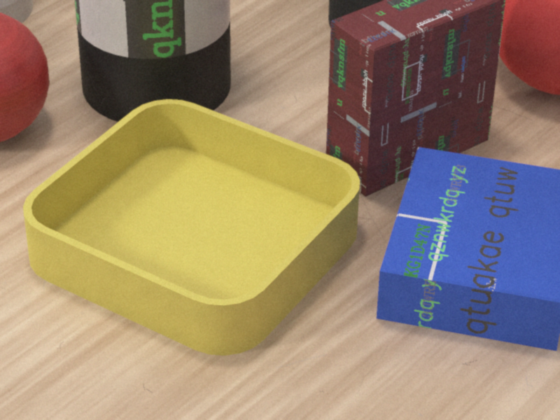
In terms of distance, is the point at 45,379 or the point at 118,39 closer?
the point at 45,379

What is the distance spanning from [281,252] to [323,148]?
0.084 meters

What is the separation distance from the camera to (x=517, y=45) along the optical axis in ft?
2.442

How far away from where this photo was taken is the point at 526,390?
0.613 m

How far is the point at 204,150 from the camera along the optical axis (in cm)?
72.7

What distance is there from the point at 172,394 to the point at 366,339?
0.085 meters

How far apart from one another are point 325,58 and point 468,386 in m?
0.245

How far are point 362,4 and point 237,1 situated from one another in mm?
87

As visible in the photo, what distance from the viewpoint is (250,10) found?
0.838m

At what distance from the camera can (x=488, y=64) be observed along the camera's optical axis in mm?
713

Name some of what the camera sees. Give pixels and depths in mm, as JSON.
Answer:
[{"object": "box", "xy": [410, 83], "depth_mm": 685}]

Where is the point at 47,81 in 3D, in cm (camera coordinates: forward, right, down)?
(72.9, -11.1, -6.1)

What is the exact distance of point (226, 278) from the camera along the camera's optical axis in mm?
660

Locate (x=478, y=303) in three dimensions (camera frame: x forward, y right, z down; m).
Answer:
(0.625, 0.081, 0.038)

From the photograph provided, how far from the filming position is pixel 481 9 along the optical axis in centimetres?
68.8

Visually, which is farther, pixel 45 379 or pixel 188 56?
pixel 188 56

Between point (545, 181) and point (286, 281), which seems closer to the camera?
point (286, 281)

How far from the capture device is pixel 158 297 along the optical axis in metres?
0.624
